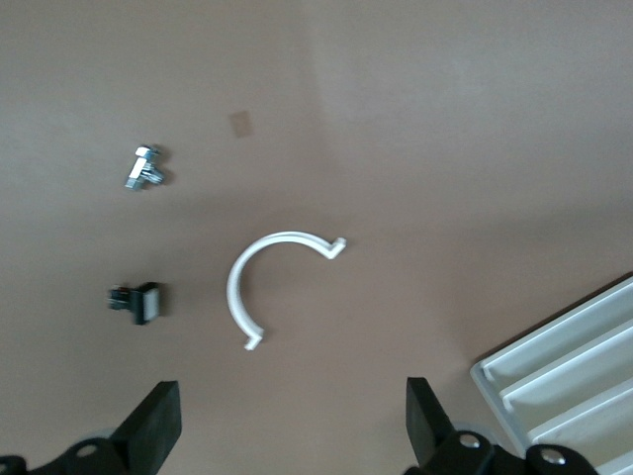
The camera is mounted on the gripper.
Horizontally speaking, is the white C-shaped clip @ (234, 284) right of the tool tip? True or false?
false
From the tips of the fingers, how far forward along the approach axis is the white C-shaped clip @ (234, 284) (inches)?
roughly 13.4 inches
